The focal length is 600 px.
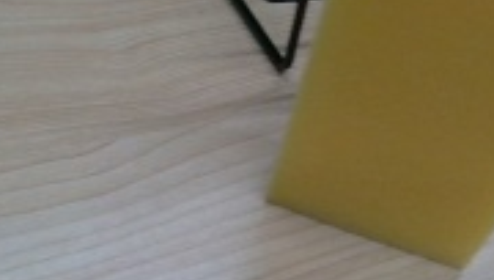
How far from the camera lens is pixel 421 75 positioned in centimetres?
15.5

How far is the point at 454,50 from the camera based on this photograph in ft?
0.49

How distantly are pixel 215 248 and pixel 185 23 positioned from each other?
11.7 cm

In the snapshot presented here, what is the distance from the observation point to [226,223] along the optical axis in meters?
0.19

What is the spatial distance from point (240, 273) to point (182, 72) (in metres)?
0.09

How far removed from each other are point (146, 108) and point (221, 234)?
2.42 inches

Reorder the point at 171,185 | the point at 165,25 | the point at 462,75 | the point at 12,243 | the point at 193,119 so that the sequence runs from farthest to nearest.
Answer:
1. the point at 165,25
2. the point at 193,119
3. the point at 171,185
4. the point at 12,243
5. the point at 462,75

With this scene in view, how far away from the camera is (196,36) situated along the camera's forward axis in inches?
10.17

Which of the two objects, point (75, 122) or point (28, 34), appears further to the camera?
point (28, 34)

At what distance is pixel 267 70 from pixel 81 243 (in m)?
0.11

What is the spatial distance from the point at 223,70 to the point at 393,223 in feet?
0.32

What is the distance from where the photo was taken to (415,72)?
15.5 centimetres

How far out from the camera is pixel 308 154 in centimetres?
18.2

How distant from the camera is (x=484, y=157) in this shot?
165mm

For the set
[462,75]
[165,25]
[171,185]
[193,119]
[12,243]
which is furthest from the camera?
[165,25]

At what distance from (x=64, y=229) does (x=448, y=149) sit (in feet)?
0.38

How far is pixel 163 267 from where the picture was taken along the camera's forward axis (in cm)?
17.6

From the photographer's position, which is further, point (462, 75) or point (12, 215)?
point (12, 215)

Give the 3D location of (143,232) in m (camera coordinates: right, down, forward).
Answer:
(-0.033, 0.029, 0.184)

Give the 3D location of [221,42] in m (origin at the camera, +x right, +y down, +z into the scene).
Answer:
(-0.012, -0.041, 0.259)

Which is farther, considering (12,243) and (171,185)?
(171,185)

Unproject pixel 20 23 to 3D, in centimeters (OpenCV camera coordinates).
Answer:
(-9.3, -4.8, 24.4)

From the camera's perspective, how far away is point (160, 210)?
7.54 inches
